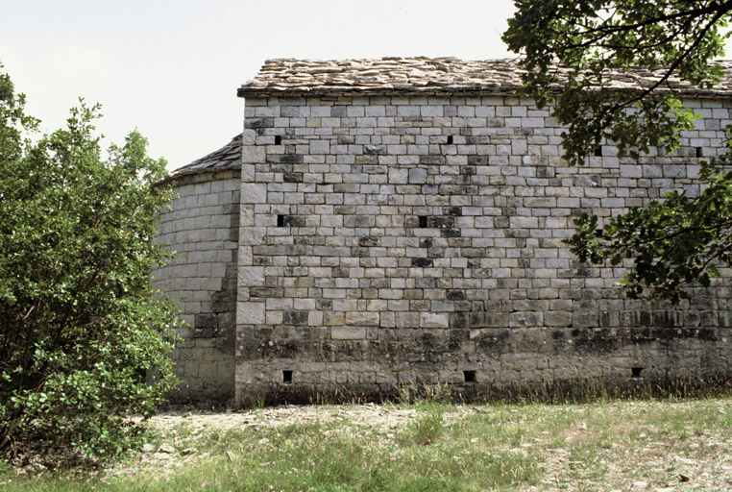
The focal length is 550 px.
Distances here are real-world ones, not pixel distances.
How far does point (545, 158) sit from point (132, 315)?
6.07m

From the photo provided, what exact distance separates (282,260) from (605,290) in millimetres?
4680

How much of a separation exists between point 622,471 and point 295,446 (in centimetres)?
306

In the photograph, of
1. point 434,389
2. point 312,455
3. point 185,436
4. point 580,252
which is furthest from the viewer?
point 434,389

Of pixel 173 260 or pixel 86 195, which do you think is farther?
pixel 173 260

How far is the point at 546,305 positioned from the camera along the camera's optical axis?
791cm

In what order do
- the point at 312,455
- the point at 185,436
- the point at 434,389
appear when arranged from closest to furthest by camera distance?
the point at 312,455
the point at 185,436
the point at 434,389

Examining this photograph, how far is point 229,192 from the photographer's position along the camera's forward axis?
8.76 meters

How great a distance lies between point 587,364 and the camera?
25.6 feet

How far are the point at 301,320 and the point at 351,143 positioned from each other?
2.73m

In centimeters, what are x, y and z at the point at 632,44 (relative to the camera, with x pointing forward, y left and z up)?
(460, -222, 168)

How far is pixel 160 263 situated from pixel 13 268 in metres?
1.36

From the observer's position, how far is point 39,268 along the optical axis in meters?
5.08

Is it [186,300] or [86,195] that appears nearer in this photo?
[86,195]

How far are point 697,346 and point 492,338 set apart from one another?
118 inches

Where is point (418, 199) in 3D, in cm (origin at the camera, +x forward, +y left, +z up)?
(812, -77, 69)

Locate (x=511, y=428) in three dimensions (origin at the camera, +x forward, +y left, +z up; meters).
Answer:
(6.07, -1.60, -2.00)

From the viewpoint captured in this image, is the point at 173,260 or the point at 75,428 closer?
the point at 75,428

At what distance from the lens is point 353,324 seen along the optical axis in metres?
7.82

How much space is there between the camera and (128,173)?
230 inches

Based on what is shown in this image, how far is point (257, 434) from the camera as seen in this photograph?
6.22 metres

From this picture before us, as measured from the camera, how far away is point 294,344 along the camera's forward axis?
306 inches

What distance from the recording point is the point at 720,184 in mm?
4109
